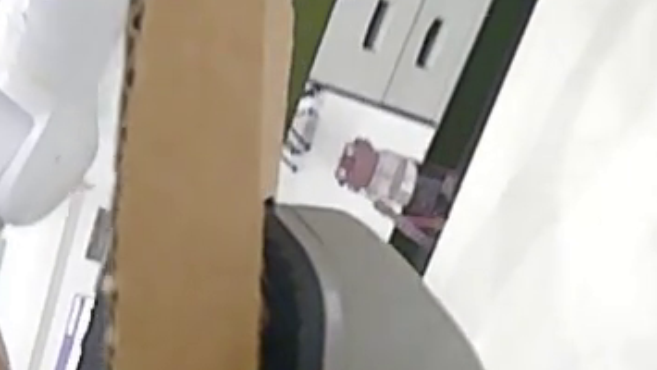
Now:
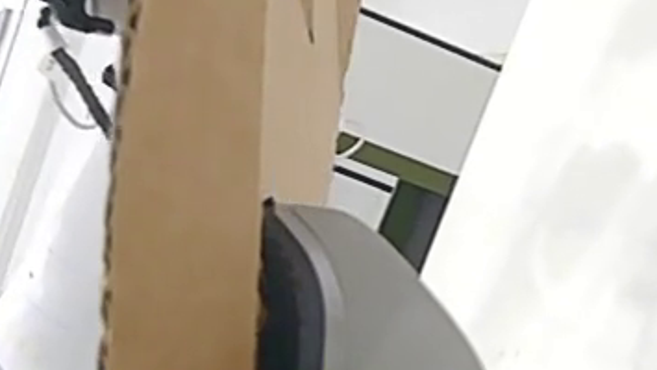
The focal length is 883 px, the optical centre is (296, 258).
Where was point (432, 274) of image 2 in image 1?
[520, 67]
